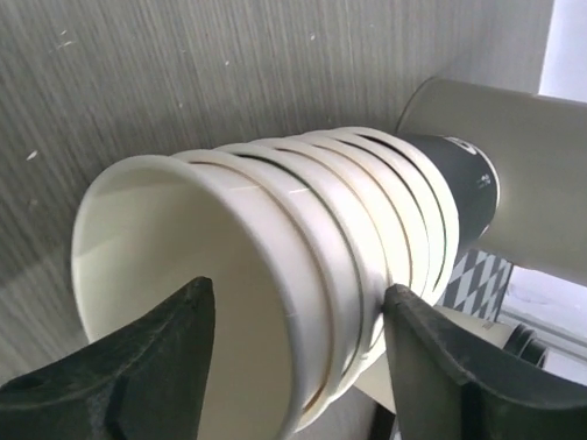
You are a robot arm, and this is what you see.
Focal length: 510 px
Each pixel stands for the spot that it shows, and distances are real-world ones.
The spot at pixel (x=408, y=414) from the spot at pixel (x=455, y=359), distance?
3.1 centimeters.
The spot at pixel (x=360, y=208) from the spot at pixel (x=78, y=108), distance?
8.7 centimeters.
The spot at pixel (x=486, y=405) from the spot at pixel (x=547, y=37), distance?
57.8 centimeters.
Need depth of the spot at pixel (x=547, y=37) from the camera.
53.6 centimeters.
